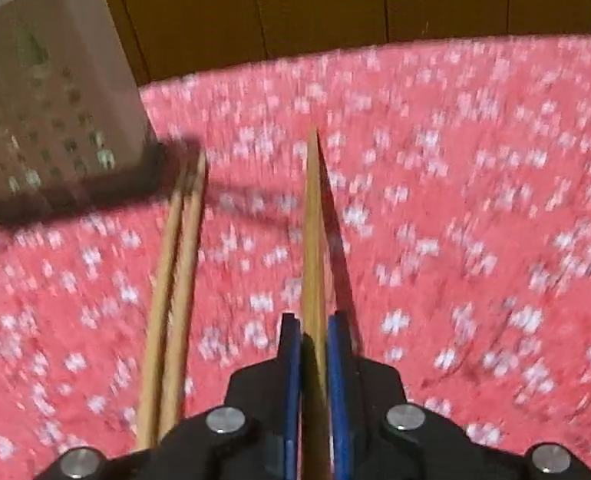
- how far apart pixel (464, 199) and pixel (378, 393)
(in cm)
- 16.9 centimetres.
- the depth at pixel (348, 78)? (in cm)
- 33.1 centimetres.
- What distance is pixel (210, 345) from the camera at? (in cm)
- 19.9 centimetres.
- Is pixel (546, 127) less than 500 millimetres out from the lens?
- Yes.
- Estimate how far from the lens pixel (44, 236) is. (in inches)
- 10.6 inches.
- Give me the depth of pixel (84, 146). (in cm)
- 24.7 centimetres.
